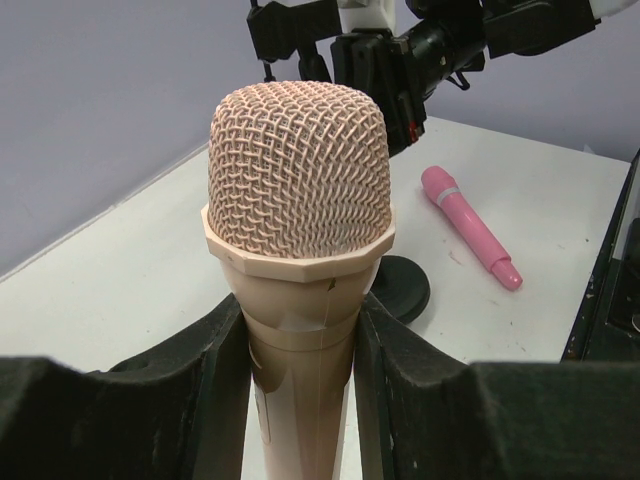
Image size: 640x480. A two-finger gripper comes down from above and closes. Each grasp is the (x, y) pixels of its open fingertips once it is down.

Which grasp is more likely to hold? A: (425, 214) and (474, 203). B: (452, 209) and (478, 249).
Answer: A

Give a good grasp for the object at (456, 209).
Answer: [[436, 226], [479, 212]]

